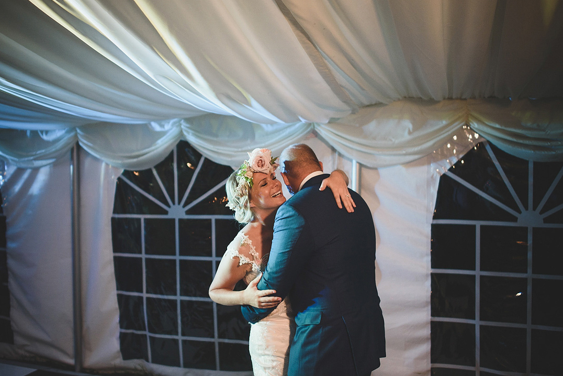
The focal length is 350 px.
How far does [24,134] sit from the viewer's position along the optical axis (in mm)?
3756

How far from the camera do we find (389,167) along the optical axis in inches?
105

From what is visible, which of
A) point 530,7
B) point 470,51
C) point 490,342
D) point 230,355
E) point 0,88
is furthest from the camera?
point 230,355

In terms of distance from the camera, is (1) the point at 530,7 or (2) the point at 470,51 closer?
(1) the point at 530,7

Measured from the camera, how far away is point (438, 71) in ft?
5.88

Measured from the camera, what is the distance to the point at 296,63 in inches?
63.8

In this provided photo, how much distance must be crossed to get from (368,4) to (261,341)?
1635 mm

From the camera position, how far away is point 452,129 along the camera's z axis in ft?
7.99

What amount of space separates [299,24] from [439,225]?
1922mm

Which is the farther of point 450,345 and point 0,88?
point 450,345

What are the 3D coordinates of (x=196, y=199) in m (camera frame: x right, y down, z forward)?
(-0.77, 0.10, 3.22)

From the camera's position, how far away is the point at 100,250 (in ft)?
11.4

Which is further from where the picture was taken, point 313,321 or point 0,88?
point 0,88

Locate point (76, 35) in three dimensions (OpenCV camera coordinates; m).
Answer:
(-0.88, -0.65, 1.51)

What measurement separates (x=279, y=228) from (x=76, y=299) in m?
3.01

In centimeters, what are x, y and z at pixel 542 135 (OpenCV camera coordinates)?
(177, -36, 230)

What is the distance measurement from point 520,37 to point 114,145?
324cm

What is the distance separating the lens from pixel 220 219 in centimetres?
315

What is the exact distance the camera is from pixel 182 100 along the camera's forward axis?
87.8 inches

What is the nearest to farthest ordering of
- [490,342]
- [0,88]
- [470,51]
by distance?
[470,51] → [0,88] → [490,342]

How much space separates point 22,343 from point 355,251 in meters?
4.11

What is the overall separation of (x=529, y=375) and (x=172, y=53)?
123 inches

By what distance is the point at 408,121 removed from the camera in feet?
8.30
